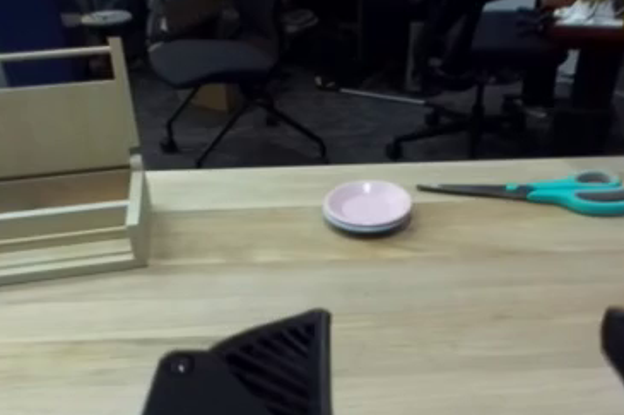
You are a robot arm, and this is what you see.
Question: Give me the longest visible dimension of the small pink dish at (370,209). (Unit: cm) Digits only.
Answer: 7.9

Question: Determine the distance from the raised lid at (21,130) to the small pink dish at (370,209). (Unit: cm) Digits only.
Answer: 31.9

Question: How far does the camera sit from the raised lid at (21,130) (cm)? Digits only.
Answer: 55.3

